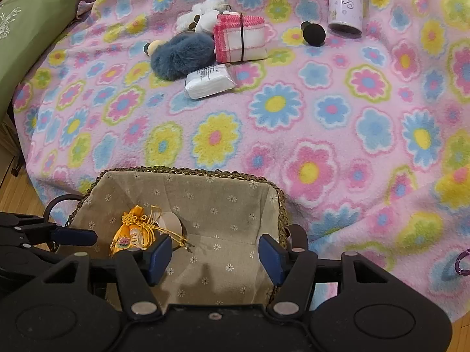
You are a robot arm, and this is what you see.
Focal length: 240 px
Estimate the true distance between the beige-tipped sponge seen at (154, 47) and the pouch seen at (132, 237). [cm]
32.2 centimeters
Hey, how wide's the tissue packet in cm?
6.1 centimeters
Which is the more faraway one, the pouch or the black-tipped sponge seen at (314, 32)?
the black-tipped sponge
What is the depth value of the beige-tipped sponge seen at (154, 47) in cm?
37.2 centimeters
